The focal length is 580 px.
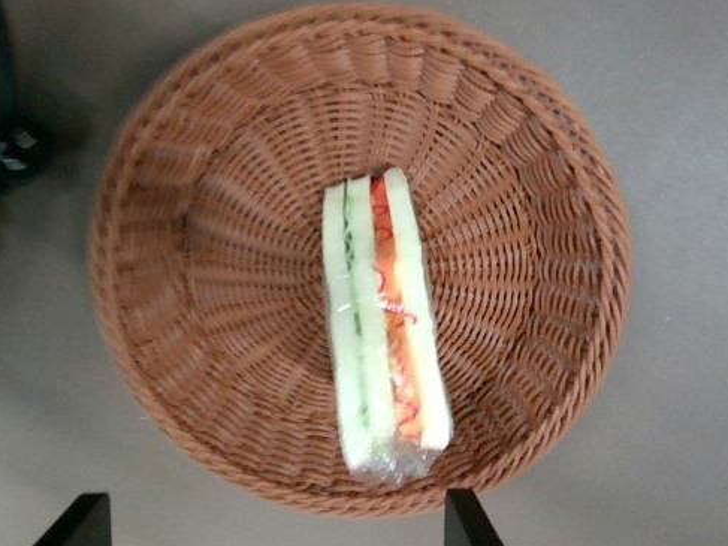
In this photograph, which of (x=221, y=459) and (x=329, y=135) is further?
(x=221, y=459)

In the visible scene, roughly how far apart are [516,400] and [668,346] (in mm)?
109

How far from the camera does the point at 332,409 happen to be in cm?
38.2

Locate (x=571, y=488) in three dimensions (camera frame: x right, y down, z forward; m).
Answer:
(0.146, 0.151, 0.407)

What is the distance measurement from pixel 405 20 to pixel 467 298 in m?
0.159

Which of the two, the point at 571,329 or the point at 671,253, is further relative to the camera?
the point at 671,253

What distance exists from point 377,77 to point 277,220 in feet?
0.328

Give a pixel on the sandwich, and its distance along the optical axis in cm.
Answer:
[384, 326], 27.5 cm

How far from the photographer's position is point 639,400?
1.257 feet

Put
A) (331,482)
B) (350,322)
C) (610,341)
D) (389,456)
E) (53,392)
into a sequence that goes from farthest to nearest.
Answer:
1. (53,392)
2. (331,482)
3. (610,341)
4. (350,322)
5. (389,456)

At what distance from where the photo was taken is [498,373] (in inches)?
14.44

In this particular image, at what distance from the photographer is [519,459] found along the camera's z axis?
33.9cm

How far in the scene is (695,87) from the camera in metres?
0.322

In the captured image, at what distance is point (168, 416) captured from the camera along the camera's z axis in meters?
0.343

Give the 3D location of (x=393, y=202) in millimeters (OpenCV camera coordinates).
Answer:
(16, -37, 304)

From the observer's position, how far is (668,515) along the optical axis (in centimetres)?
40.9

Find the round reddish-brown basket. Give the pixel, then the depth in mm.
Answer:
[178, 202], 340 mm

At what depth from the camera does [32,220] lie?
0.367m

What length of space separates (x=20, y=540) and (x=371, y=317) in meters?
0.373
